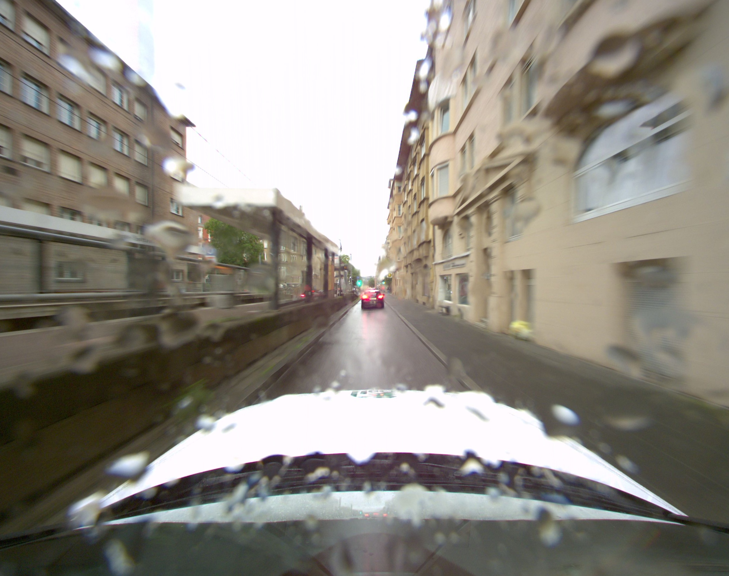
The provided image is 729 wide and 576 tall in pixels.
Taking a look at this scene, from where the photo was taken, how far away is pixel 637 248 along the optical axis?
432cm

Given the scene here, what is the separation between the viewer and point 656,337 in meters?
4.30

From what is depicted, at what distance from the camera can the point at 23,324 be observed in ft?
27.7

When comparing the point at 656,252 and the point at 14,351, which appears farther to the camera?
the point at 656,252

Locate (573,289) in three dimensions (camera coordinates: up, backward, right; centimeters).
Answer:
(-7, -572, 427)

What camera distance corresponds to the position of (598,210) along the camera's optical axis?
17.1 feet

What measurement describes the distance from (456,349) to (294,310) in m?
4.18

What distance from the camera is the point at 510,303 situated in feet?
28.8

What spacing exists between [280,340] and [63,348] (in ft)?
13.3

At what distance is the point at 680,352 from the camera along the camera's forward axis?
3.72 m

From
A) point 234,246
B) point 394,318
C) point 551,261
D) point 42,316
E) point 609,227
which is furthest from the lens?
point 234,246

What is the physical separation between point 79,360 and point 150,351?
19.8 inches

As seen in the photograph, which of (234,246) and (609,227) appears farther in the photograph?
(234,246)

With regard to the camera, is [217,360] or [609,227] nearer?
[217,360]

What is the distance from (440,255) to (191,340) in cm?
1536

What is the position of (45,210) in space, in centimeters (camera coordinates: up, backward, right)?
(437, -1590, -1886)

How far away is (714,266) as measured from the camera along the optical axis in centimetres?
337

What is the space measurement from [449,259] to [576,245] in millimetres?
9114

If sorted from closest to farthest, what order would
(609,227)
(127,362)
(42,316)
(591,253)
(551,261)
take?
(127,362)
(609,227)
(591,253)
(551,261)
(42,316)

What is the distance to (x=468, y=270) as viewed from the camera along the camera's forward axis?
12013 mm

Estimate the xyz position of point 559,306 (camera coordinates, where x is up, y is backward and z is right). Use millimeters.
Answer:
(-448, -6148, 4290)

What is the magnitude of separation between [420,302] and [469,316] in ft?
40.6

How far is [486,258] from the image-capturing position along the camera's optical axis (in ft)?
35.2
